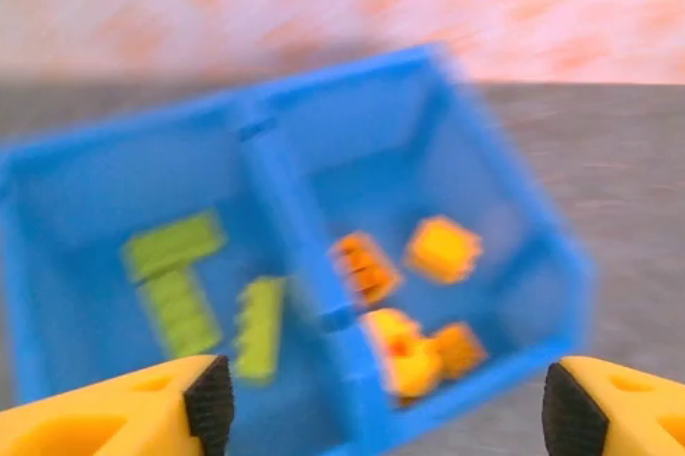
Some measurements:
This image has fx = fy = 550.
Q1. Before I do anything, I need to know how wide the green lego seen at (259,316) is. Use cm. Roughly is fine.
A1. 3 centimeters.

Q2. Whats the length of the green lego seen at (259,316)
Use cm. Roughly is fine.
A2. 7 centimeters.

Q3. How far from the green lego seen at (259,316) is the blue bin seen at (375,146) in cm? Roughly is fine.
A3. 18 centimeters.

